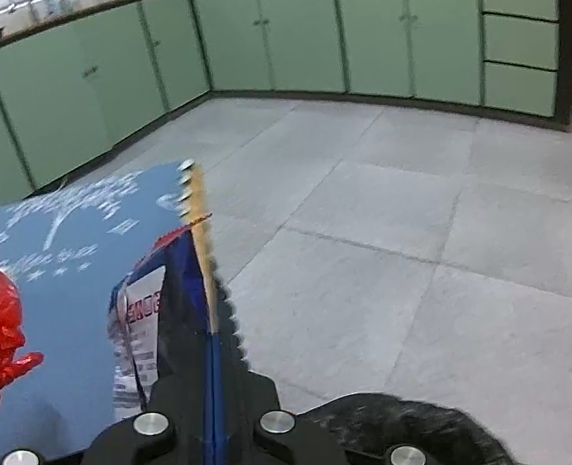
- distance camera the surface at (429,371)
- 2.7 feet
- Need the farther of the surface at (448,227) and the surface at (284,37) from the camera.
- the surface at (284,37)
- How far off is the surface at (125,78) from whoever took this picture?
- 6.5 feet
